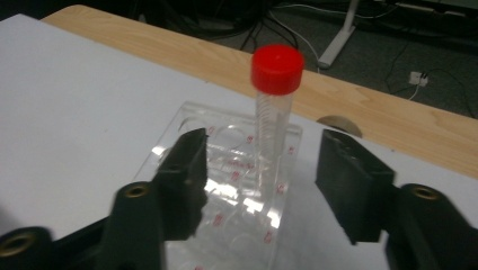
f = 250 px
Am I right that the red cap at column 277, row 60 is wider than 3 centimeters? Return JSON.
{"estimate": false}
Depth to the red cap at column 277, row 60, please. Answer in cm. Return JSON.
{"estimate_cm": 9.5}
